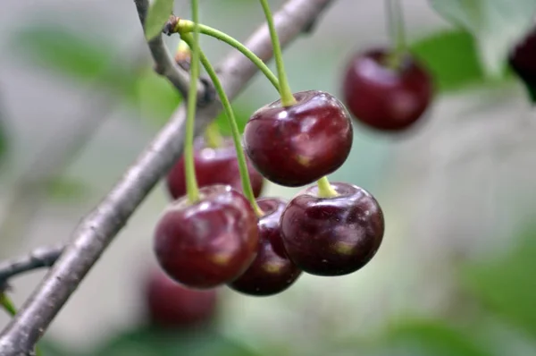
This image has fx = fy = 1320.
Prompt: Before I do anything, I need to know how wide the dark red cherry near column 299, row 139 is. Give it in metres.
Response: 0.021 metres

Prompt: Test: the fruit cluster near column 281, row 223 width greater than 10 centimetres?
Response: Nope

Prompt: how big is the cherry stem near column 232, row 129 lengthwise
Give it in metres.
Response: 0.038 metres

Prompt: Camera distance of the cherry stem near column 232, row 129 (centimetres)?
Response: 25.9 centimetres

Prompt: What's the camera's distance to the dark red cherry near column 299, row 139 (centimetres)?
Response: 25.0 centimetres

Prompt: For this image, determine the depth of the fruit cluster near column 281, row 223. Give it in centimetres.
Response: 26.5 centimetres

